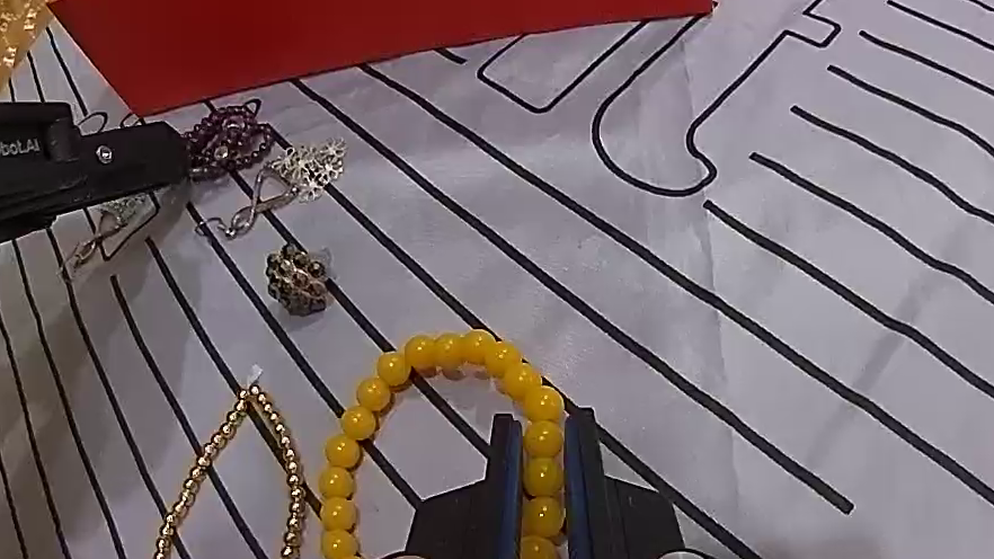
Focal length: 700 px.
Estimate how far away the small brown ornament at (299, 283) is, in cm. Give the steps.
Actual size ≈ 2.0 cm
Opposite edges: (290, 241), (307, 316)
Size in pixels = √((307 - 290)² + (316 - 241)²) = 77 px
Depth = focal length · actual size / size in pixels = 700 · 2.0 / 77 = 18.2 cm
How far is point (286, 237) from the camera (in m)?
0.192
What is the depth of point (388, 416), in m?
0.153
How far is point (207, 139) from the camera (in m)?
0.223
